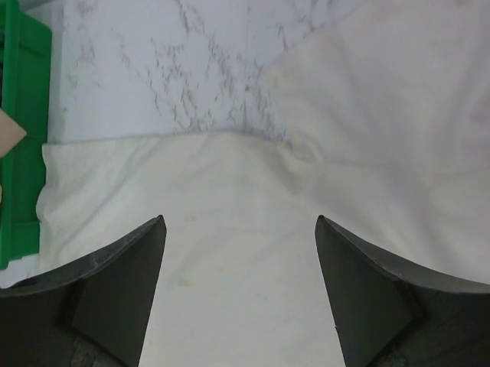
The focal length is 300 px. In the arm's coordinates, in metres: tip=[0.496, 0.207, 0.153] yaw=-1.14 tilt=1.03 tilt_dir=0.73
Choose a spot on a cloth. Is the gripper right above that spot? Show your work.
Cloth: pixel (381, 93)
Spot straight below the gripper: (307, 219)
Error right in the image ≈ 0.066 m
Error up in the image ≈ 0.103 m
Image right, in the arm's axes = (cos(yaw), sin(yaw)) = (cos(-1.14), sin(-1.14)) = (0.418, -0.909)
Image up, in the arm's axes = (-sin(yaw), cos(yaw)) = (0.909, 0.418)
Move = error right × image right + error up × image up = 0.066 × (0.418, -0.909) + 0.103 × (0.909, 0.418) = (0.121, -0.017) m
Goal = tip + move = (0.496, 0.207) + (0.121, -0.017) = (0.617, 0.190) m
Distance to move = √(0.121² + (-0.017)²) = 0.122 m
Lined up (within 0.02 m)? 0.122 ≥ 0.02, so no
